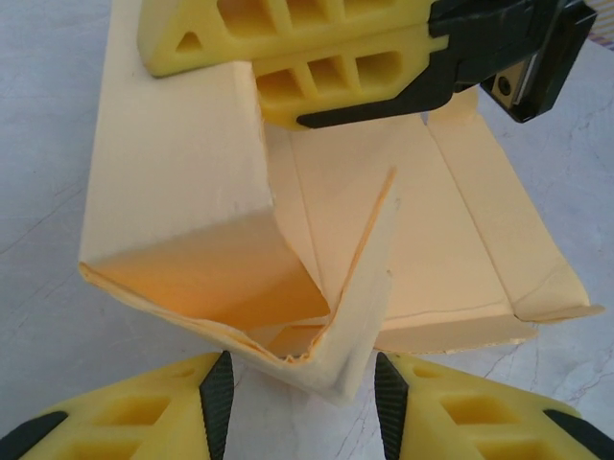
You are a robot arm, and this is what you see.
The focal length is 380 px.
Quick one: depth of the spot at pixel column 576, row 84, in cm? Roughly 35.7 cm
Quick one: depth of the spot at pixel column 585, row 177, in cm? Roughly 27.7 cm
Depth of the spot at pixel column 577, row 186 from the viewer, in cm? Roughly 27.0 cm
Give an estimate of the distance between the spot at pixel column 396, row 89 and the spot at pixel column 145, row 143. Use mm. Roughly 58 mm
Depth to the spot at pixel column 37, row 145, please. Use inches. Roughly 7.9 in
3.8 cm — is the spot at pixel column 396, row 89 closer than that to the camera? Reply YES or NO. NO
